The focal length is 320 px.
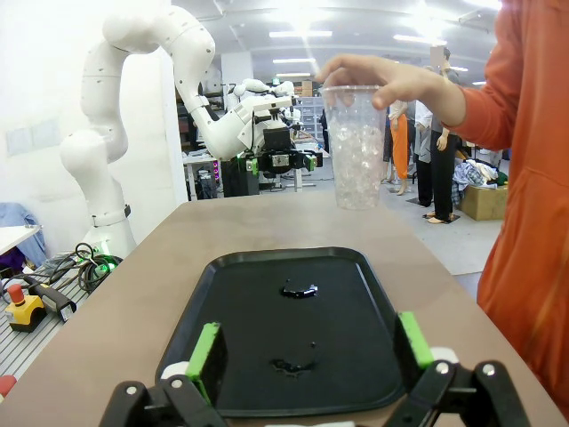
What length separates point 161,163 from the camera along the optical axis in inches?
70.85

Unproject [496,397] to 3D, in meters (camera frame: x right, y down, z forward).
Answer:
(0.066, 0.052, 0.072)

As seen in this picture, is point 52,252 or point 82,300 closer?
point 82,300

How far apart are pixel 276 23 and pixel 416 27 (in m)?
1.99

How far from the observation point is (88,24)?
1504 millimetres

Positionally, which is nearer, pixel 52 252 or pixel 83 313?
pixel 83 313

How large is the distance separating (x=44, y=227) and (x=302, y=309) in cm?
232.2

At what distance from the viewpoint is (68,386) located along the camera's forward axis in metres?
0.27

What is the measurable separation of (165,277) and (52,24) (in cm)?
215.4

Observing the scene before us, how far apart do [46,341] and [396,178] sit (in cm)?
466.3

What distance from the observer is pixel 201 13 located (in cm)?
338.3

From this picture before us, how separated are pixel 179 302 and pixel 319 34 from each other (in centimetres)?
490.1

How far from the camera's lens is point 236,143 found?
68.7cm

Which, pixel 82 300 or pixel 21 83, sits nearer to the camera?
pixel 82 300

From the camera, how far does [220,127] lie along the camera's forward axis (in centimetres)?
68.8

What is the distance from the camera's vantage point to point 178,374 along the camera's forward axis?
102 millimetres

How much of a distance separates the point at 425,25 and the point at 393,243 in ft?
14.79

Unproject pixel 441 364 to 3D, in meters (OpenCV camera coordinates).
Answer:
(0.056, 0.048, 0.093)

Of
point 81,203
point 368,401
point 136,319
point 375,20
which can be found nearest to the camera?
point 368,401

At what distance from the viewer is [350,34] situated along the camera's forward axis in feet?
13.88

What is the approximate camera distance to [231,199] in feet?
3.15

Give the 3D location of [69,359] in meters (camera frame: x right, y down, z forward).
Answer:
(-0.252, 0.165, 0.312)

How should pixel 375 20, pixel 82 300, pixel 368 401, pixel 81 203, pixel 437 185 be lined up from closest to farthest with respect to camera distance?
pixel 368 401
pixel 82 300
pixel 81 203
pixel 437 185
pixel 375 20
